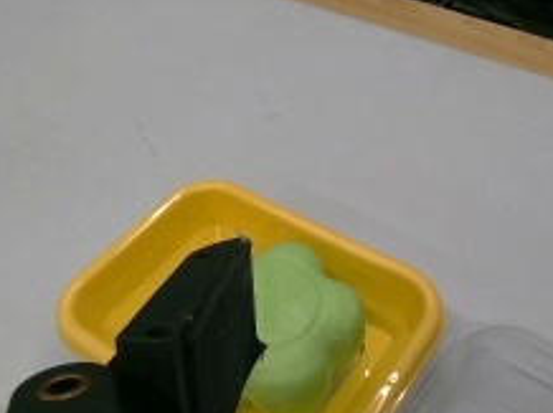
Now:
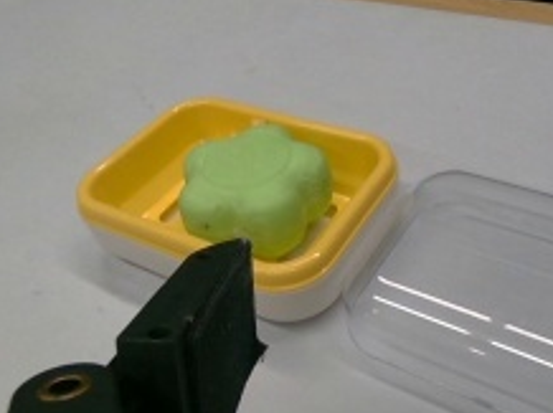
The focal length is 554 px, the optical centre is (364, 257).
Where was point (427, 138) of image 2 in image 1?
[470, 243]
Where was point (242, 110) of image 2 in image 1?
[262, 206]
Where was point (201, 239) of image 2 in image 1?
hidden
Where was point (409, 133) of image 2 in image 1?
[450, 233]
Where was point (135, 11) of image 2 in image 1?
[143, 13]
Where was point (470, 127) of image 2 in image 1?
[520, 235]
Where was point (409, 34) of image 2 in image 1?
[454, 89]
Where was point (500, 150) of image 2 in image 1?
out of view
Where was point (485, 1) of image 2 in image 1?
[538, 46]
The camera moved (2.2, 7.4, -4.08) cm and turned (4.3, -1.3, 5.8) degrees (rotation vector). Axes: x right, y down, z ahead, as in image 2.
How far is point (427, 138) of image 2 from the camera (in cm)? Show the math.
Match in image 1: (470, 243)
Lens distortion: small
Corrected for the turn = (470, 243) rotated by (-4.3, 1.3, -5.8) degrees = (483, 273)
Parallax in y = 273 - 138 = 135 px
Pixels from centre = 273 - 257 = 16 px
Depth = (focal length * move down - pixels from centre * move ahead) / parallax = (554 * 7.4 - 16 * (-4.08)) / 135 = (4099.6 - (-65.28)) / 135 = 4164.88 / 135 = 30.9 cm
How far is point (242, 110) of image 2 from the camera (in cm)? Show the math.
Match in image 1: (262, 206)
Lens distortion: small
Corrected for the turn = (262, 206) rotated by (-4.3, 1.3, -5.8) degrees = (273, 258)
Parallax in y = 258 - 110 = 148 px
Pixels from centre = 258 - 257 = 1 px
Depth = (focal length * move down - pixels from centre * move ahead) / parallax = (554 * 7.4 - 1 * (-4.08)) / 148 = (4099.6 - (-4.08)) / 148 = 4103.68 / 148 = 27.7 cm
